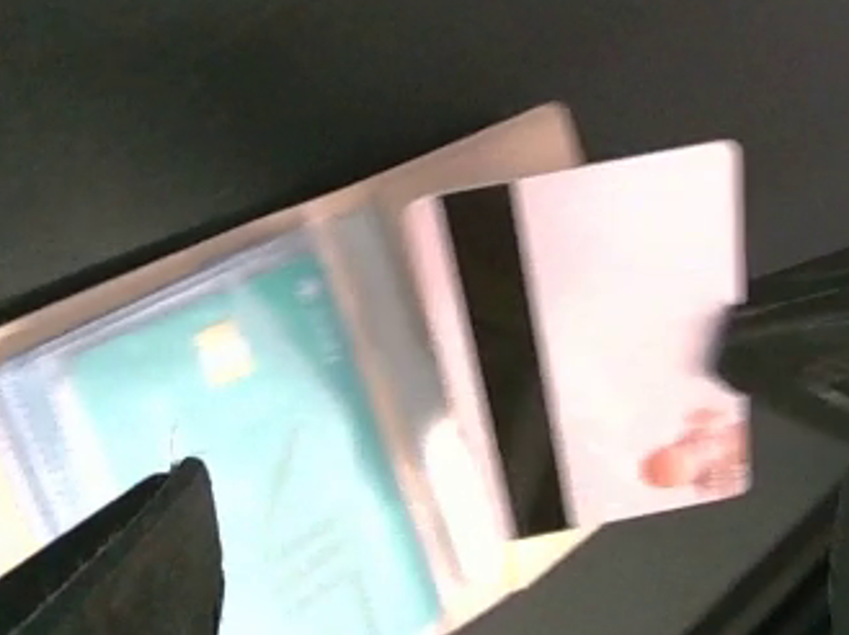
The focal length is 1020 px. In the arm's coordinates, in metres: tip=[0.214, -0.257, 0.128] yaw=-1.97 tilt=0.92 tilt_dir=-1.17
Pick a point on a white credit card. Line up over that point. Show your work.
White credit card: at (579, 287)
Spot straight below the gripper: (116, 440)
Gap right in the image ≈ 0.053 m
Gap up in the image ≈ 0.027 m
Image right, in the arm's axes = (cos(yaw), sin(yaw)) = (cos(-1.97), sin(-1.97)) = (-0.389, -0.921)
Image up, in the arm's axes = (-sin(yaw), cos(yaw)) = (0.921, -0.389)
Move = gap right * image right + gap up * image up = 0.053 * (-0.389, -0.921) + 0.027 * (0.921, -0.389) = (0.004, -0.059) m
Goal = tip + move = (0.214, -0.257) + (0.004, -0.059) = (0.218, -0.316) m
Distance to move = sqrt(0.004^2 + (-0.059)^2) = 0.059 m
Lined up before the move (within 0.02 m)? 0.059 >= 0.02, so no
